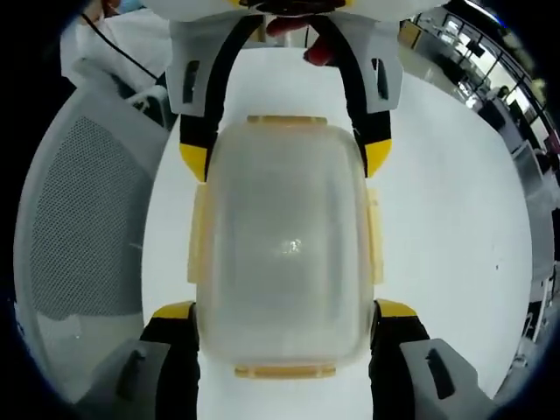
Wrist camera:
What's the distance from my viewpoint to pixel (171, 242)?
17.4 centimeters
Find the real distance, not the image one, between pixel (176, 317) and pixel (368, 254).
11.6 centimeters
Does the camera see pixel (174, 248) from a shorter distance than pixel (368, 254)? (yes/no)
no
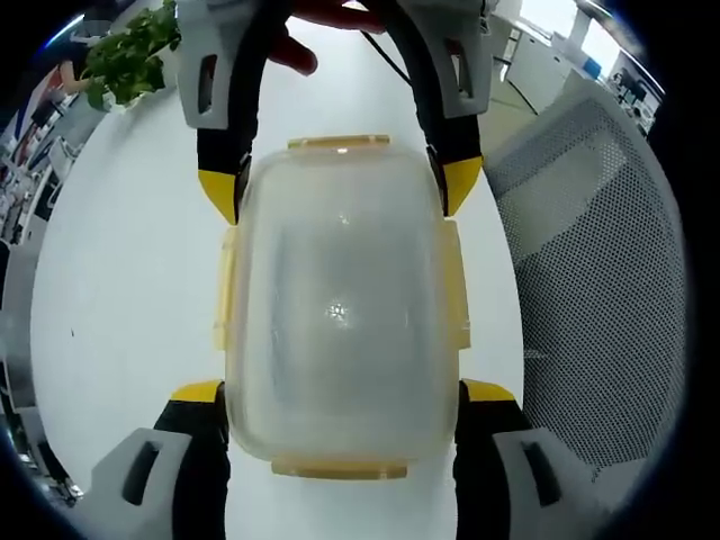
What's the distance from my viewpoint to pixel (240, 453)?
14.0 centimeters
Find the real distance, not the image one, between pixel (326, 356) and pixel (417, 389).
4.0 centimeters
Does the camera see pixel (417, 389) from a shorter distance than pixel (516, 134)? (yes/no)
yes
